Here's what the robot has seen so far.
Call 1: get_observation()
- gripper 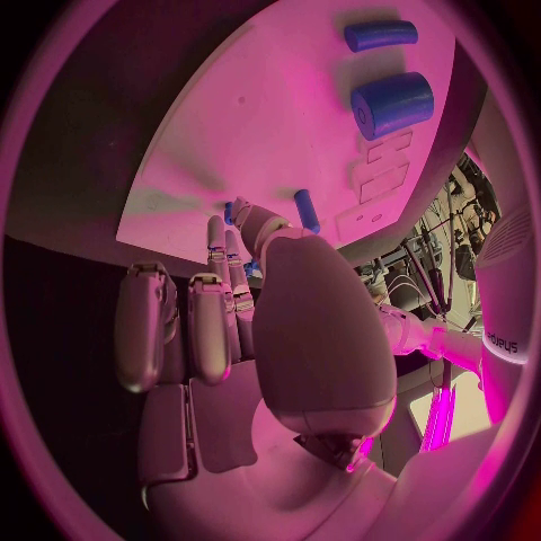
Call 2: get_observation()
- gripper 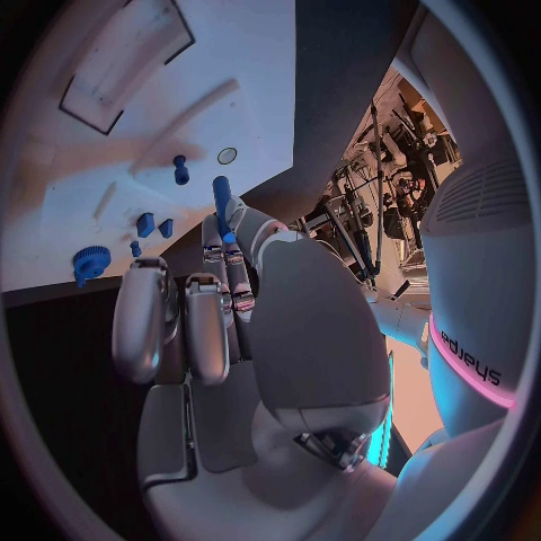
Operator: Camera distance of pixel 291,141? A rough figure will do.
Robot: About 17 cm.
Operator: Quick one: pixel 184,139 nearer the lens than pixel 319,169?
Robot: Yes.
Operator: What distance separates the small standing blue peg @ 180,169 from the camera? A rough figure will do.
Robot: About 11 cm.
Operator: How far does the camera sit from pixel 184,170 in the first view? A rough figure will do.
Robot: About 10 cm.
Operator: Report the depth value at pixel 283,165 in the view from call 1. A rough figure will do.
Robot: About 12 cm.
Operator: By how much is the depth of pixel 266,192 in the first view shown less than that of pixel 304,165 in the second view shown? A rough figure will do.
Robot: 10 cm.
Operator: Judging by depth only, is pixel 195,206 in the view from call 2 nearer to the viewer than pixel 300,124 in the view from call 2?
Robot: No.
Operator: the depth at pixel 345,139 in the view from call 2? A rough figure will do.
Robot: About 21 cm.
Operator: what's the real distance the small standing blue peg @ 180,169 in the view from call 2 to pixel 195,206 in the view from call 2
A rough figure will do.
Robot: About 9 cm.
